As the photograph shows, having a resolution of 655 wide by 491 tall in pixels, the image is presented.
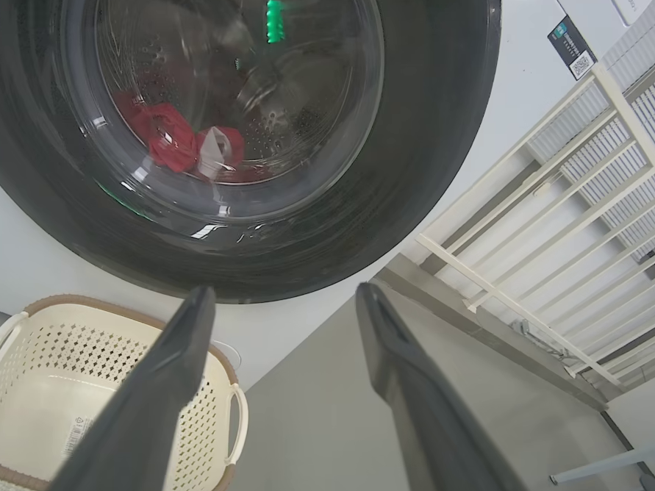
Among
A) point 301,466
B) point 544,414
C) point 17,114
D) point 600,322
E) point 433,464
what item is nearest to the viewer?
point 433,464

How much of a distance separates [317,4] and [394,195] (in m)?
0.209

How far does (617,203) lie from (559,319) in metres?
0.793

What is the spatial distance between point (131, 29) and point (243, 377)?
552 mm

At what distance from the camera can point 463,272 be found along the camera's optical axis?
6.293 feet

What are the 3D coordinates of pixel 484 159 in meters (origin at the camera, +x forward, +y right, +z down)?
(0.458, 0.188, -0.102)

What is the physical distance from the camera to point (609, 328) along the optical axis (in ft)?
7.929

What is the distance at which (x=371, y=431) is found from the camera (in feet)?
2.915

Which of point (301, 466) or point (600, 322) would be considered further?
point (600, 322)

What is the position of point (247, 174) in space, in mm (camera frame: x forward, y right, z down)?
(492, -110, -97)

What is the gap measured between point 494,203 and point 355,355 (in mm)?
1152

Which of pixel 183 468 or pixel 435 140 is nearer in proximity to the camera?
pixel 435 140

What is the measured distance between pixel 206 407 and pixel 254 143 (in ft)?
1.336

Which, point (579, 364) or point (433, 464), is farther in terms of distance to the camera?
point (579, 364)

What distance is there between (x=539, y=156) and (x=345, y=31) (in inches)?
63.05

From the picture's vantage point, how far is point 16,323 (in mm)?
359

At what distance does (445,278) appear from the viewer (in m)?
2.100

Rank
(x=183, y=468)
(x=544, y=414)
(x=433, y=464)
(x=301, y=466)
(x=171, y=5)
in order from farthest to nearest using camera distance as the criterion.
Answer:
(x=544, y=414), (x=301, y=466), (x=183, y=468), (x=171, y=5), (x=433, y=464)

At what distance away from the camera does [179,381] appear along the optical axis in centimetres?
7.4

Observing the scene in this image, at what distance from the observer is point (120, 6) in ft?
1.214

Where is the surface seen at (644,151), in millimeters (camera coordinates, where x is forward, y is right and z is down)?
(1599, 1312, -391)

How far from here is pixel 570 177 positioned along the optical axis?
5.759 feet

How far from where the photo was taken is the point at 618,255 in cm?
203.4
